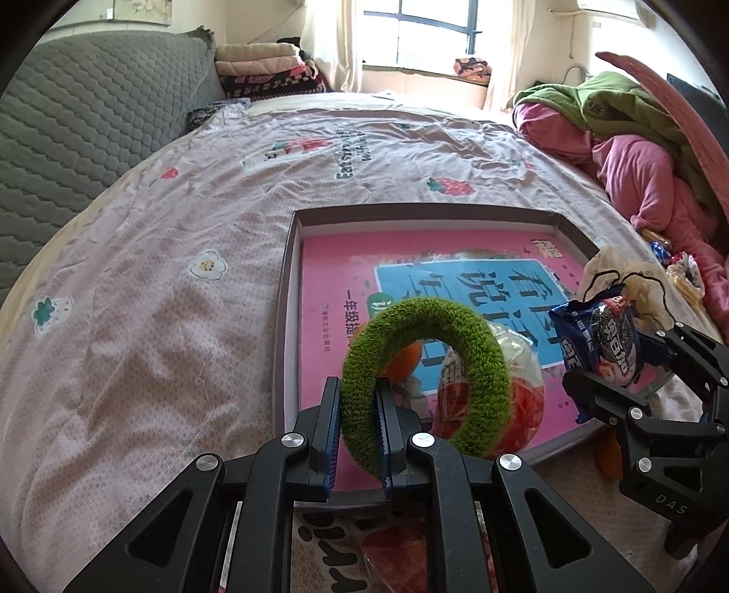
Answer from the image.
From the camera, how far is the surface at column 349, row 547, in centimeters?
9.5
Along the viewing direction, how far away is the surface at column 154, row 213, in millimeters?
277
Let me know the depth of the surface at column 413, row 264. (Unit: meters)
0.228
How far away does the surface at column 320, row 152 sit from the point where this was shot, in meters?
0.405
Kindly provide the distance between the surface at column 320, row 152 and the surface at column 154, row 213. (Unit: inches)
10.8
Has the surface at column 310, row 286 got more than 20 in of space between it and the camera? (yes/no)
No
